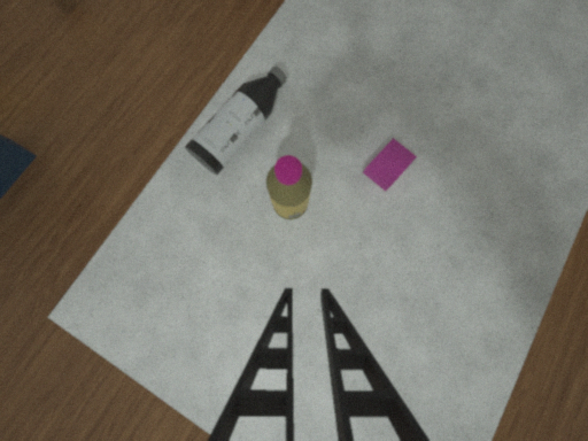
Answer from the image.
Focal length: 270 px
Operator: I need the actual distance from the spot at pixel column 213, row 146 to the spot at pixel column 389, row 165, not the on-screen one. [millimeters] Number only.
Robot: 263
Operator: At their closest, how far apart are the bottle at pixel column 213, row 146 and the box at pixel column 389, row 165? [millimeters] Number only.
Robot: 171
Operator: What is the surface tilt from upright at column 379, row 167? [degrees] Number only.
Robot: 90
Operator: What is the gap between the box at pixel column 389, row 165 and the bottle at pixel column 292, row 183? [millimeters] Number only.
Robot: 97
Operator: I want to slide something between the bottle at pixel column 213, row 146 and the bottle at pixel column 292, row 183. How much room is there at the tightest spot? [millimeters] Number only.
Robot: 80
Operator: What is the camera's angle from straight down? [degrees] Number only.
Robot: 11
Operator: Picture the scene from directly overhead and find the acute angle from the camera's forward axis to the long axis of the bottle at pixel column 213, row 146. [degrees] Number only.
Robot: 39
